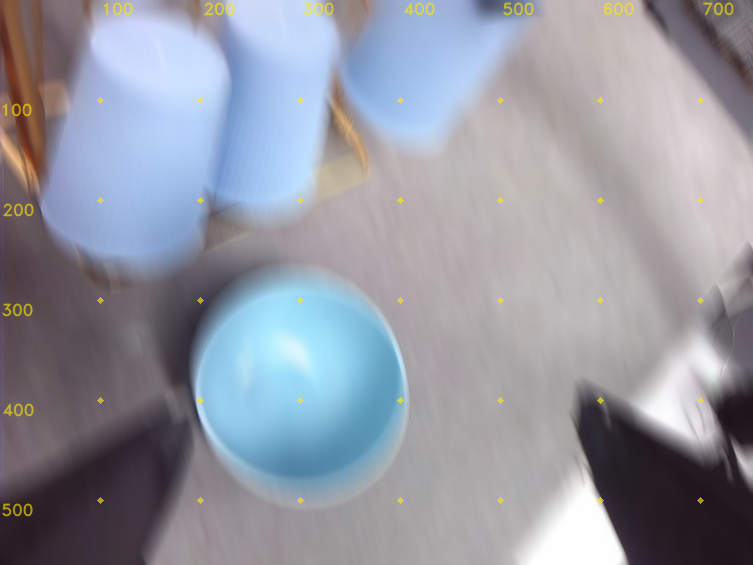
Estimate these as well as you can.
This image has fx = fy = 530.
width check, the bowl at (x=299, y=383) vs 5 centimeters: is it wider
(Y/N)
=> Y.
